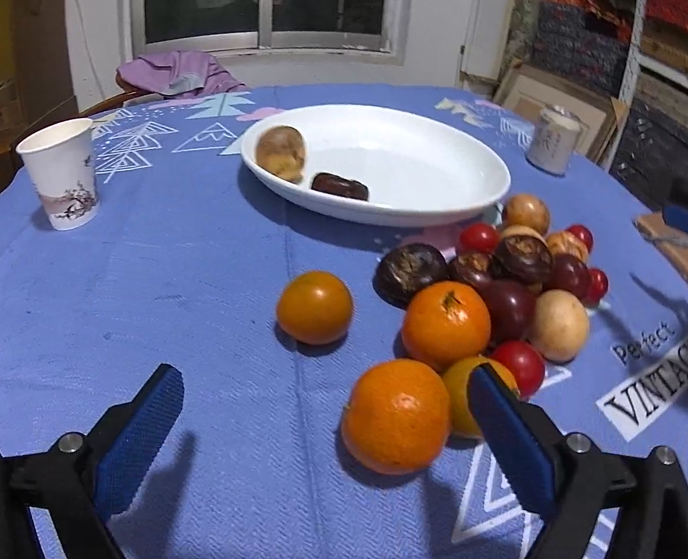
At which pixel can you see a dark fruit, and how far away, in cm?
(340,187), 24.5 cm

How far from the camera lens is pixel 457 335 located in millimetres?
160

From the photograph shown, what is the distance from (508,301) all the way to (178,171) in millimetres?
319

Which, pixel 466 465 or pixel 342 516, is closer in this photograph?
pixel 342 516

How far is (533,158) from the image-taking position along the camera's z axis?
0.43 metres

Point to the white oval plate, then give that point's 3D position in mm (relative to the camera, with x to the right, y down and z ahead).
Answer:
(446, 219), at (73, -42, 244)

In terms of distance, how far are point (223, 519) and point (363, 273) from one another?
16.7 centimetres

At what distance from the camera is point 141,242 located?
236mm

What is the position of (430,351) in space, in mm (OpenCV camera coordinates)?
(41, 34, 164)

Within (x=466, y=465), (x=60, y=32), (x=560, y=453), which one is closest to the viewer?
(x=560, y=453)

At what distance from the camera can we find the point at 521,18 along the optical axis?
1206mm

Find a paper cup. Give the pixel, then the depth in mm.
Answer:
(63, 175), 211 mm

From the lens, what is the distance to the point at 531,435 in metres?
0.07

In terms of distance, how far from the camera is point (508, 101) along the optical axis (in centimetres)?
136.5

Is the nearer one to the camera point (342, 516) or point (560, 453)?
point (560, 453)

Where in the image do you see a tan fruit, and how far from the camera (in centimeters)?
[281,152], 28.0 centimeters

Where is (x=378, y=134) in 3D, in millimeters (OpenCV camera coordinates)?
(42, -172, 400)

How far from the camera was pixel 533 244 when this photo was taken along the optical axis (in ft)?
0.66

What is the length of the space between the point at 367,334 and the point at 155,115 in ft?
1.61

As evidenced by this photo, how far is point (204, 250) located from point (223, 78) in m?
0.95

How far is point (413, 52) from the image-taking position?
1308 millimetres
